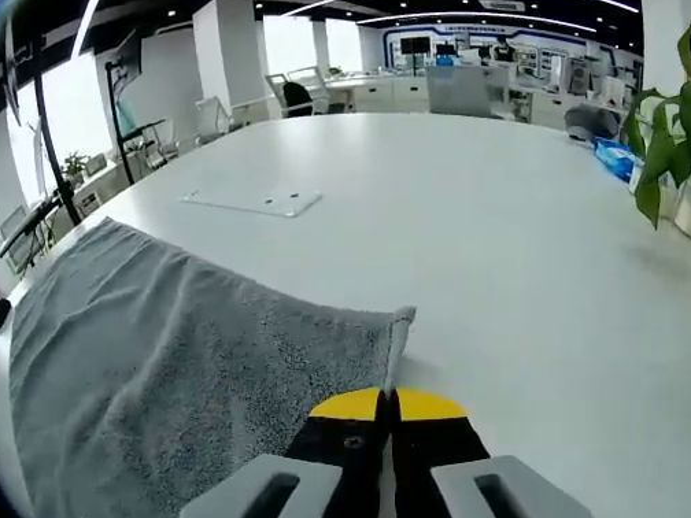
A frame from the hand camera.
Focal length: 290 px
Input: Is the grey towel at (x=161, y=365) nearer the camera than the surface at (x=226, y=78) is?
Options: No | Yes
Output: Yes
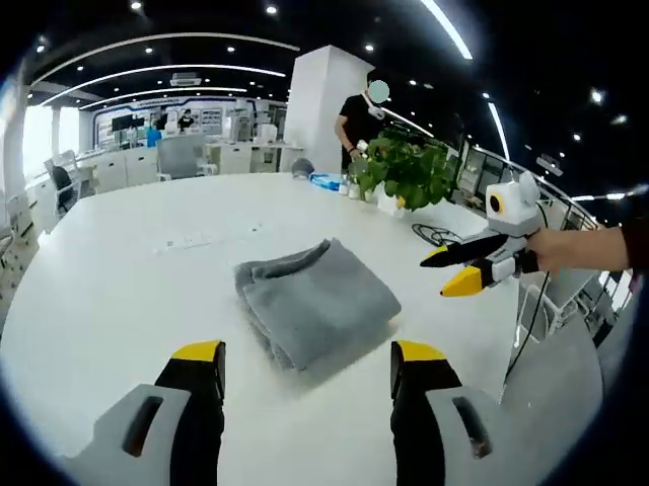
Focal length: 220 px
Input: Is the surface at (x=487, y=164) nearer the camera than the surface at (x=313, y=356) is?
Options: Yes | No
Output: No
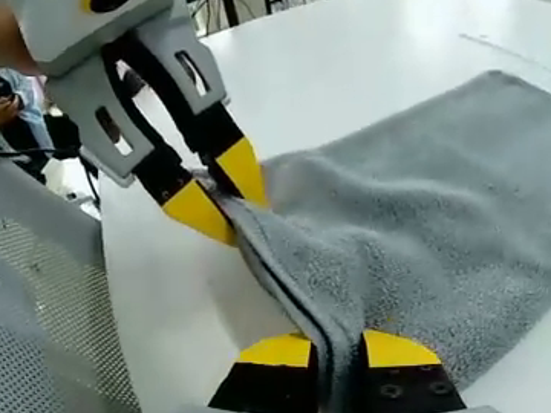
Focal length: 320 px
Input: Is the towel at (x=467, y=191) nearer the camera than the surface at (x=478, y=16) is?
Options: No | Yes
Output: Yes
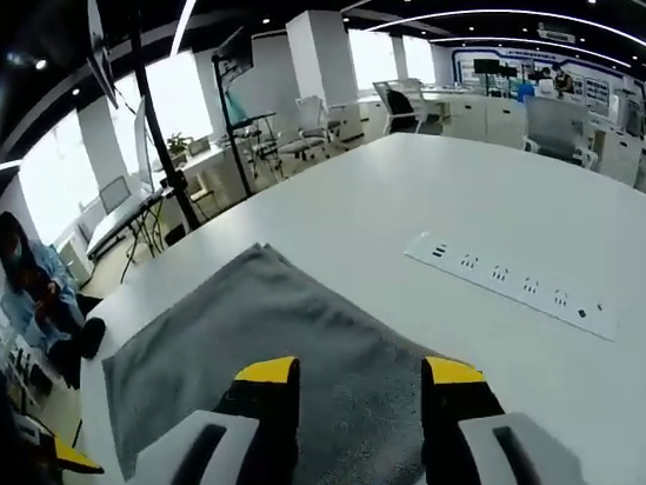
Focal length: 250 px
Input: Is the surface at (x=311, y=201) nearer the camera than the surface at (x=437, y=52) is?
Options: No | Yes
Output: Yes
